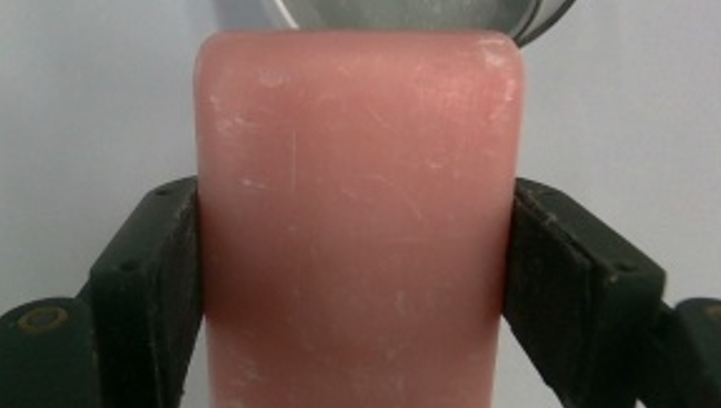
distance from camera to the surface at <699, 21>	199 mm
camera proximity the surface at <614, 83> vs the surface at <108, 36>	the surface at <108, 36>
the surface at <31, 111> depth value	165 mm
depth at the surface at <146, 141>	171 mm
